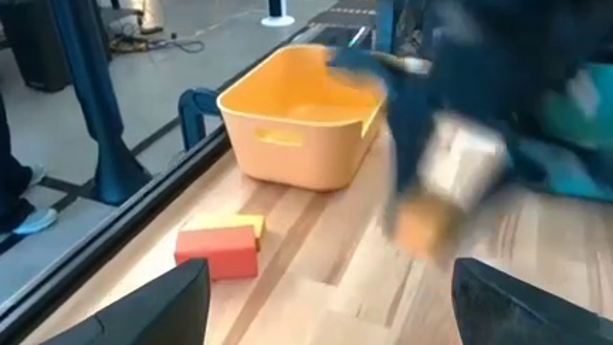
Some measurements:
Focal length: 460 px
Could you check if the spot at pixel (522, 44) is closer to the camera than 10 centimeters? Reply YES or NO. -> NO
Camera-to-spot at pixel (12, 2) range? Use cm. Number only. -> 280.7
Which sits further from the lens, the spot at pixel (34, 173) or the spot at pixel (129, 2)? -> spot at pixel (129, 2)
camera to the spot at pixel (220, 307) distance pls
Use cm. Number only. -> 32.8
